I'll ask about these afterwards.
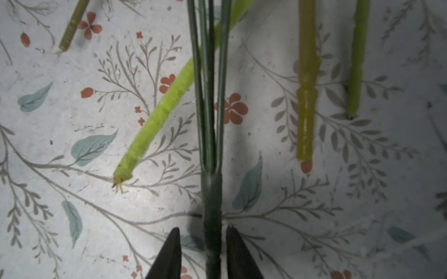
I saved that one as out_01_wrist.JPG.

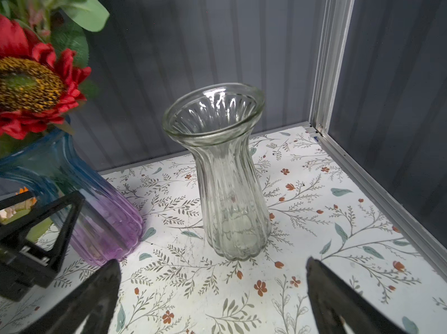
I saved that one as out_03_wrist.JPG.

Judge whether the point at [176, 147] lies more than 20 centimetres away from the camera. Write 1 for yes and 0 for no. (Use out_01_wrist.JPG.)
0

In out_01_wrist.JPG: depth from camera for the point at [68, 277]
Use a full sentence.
The range from the camera to the point at [68, 277] is 10.8 centimetres.

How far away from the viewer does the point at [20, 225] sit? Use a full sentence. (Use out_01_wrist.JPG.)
The camera is separated from the point at [20, 225] by 10.5 centimetres.

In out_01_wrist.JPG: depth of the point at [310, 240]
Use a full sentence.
The camera sees the point at [310, 240] at a depth of 10.7 centimetres.

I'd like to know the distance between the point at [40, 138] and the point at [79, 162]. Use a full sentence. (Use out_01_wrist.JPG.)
Taking depth into account, the point at [40, 138] and the point at [79, 162] are 2.9 centimetres apart.

